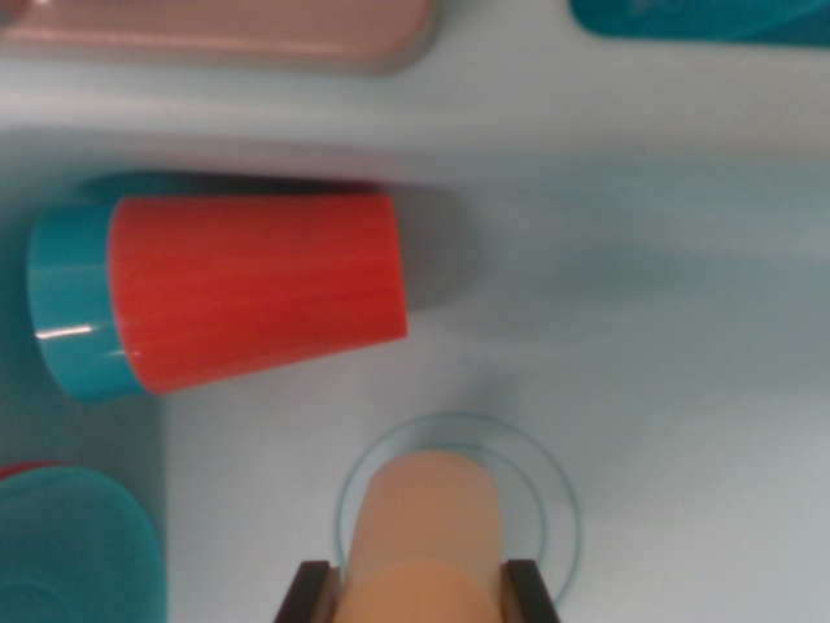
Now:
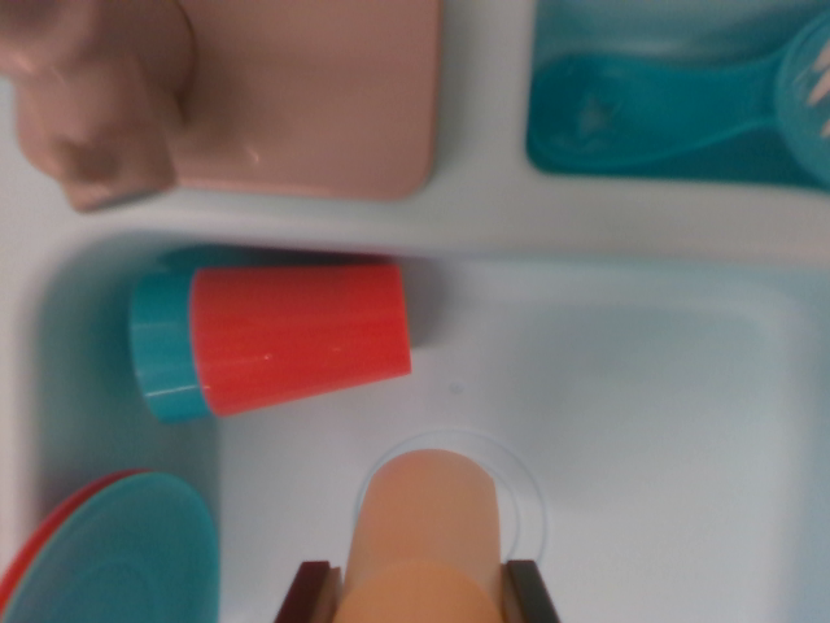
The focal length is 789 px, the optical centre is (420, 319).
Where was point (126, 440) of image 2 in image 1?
[35, 426]
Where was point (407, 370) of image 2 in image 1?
[402, 334]
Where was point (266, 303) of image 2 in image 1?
[213, 241]
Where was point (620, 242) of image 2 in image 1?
[707, 134]
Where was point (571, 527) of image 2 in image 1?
[613, 537]
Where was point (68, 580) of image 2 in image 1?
out of view
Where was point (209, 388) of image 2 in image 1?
[137, 355]
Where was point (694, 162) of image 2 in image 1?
[798, 37]
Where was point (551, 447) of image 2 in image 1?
[588, 435]
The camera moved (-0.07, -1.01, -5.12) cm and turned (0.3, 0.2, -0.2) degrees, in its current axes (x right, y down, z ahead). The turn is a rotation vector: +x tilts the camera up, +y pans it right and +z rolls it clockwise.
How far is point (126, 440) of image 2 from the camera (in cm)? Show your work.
In image 1: (35, 426)
Lens distortion: small
Corrected for the turn = (35, 426) rotated by (-0.3, -0.2, 0.2) degrees = (31, 429)
Shift in x = 31 − 126 = -95 px
Pixels from centre = 31 − 420 = -389 px
Depth = (focal length × move right − pixels from centre × move ahead) ÷ shift = (789 × (-0.07) − (-389) × (-5.12)) ÷ (-95) = (-55.23 − 1991.68) ÷ (-95) = -2046.91 ÷ (-95) = 21.5 cm
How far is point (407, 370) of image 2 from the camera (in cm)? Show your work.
In image 1: (402, 334)
Lens distortion: small
Corrected for the turn = (402, 334) rotated by (-0.3, -0.2, 0.2) degrees = (399, 338)
Shift in y = 338 − 370 = -32 px
Pixels from centre = 338 − 319 = 19 px
Depth = (focal length × move down − pixels from centre × move ahead) ÷ shift = (789 × (-1.01) − 19 × (-5.12)) ÷ (-32) = (-796.89 − (-97.28)) ÷ (-32) = -699.61 ÷ (-32) = 21.9 cm
